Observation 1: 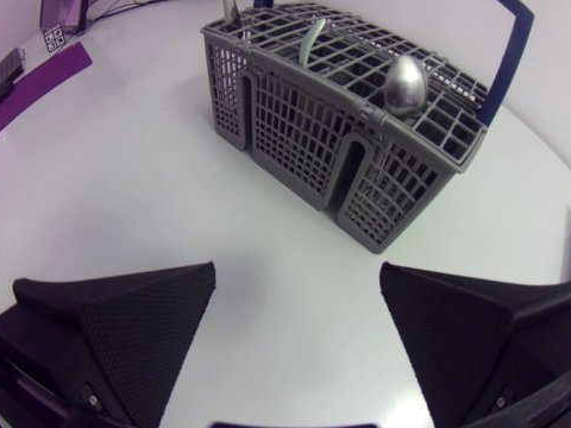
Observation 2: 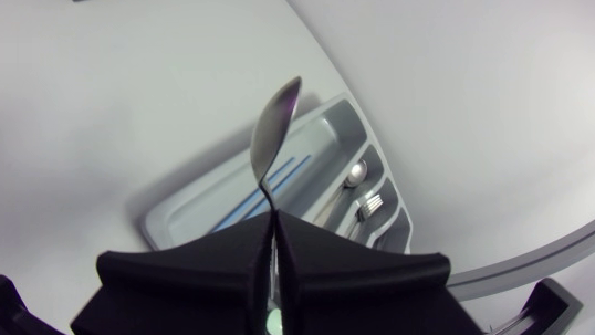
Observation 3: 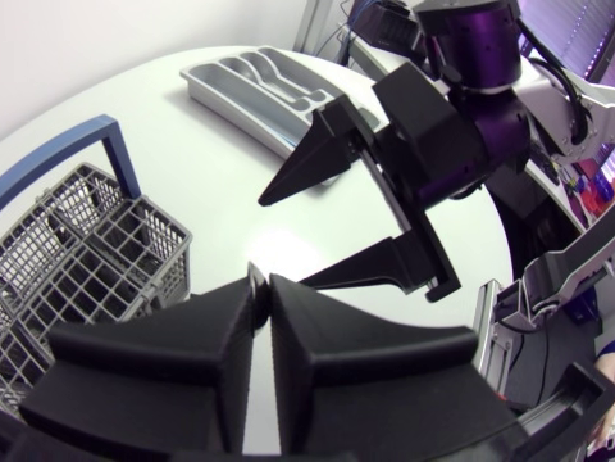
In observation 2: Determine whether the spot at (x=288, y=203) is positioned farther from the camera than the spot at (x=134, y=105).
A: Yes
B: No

A

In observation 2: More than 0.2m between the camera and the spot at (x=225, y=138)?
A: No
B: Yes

B

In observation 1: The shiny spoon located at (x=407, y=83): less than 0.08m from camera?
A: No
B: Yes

A

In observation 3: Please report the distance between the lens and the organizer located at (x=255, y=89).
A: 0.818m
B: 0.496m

B

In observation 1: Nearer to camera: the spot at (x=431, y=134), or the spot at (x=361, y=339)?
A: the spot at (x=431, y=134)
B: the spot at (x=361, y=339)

A

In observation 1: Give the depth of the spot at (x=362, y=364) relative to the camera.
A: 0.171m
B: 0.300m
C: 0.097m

A

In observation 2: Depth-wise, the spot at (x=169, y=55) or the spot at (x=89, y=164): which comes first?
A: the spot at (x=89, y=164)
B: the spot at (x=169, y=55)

A

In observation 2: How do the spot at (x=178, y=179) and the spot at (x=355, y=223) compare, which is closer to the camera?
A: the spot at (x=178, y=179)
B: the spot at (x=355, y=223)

A

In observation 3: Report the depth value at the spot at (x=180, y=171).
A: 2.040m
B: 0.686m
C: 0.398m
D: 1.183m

C

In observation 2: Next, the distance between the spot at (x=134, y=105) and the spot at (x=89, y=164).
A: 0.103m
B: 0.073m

B

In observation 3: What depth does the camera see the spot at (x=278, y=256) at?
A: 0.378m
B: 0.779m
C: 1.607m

A

